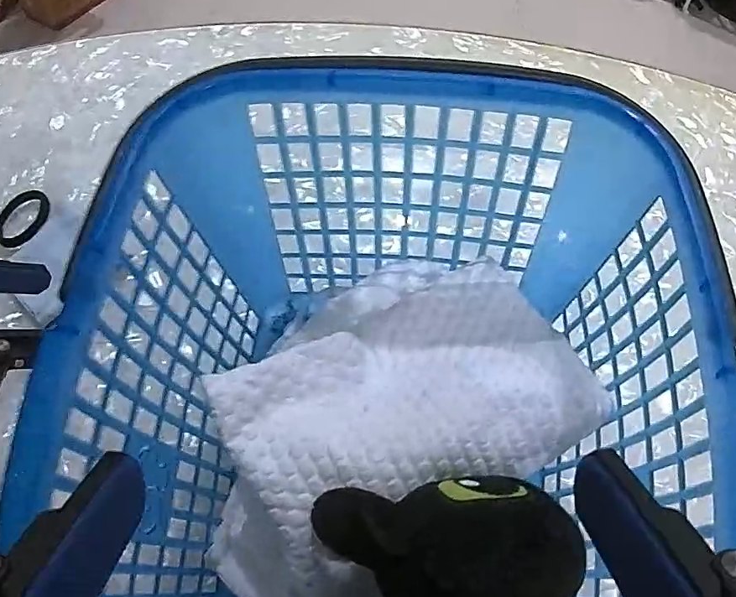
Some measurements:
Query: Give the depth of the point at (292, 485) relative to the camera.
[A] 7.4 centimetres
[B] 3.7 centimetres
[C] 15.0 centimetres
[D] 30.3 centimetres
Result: [C]
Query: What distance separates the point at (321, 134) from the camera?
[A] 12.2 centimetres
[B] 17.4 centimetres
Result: [B]
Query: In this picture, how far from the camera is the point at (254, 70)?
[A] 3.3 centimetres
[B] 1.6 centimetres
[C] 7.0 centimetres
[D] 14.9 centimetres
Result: [D]
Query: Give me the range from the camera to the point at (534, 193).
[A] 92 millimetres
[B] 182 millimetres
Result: [B]
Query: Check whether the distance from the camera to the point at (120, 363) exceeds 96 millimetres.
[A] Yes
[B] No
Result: [A]
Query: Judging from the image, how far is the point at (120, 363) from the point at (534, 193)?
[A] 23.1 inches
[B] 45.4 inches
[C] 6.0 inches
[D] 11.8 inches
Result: [C]
